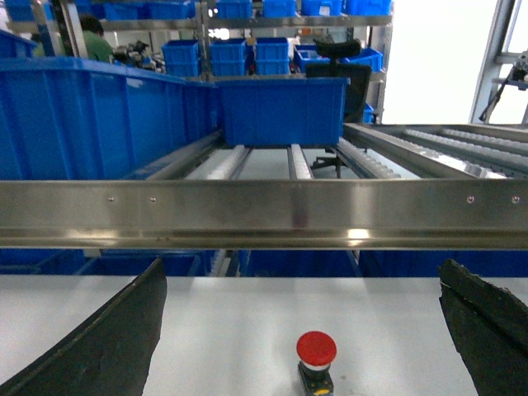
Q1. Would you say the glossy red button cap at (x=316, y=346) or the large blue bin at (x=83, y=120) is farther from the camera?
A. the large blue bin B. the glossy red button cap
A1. A. the large blue bin

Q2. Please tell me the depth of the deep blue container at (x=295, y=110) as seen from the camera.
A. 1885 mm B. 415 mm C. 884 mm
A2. C. 884 mm

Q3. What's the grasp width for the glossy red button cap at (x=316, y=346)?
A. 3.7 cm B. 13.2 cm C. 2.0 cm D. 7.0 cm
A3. A. 3.7 cm

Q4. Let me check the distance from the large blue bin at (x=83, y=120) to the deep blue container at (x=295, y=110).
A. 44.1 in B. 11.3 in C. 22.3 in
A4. C. 22.3 in

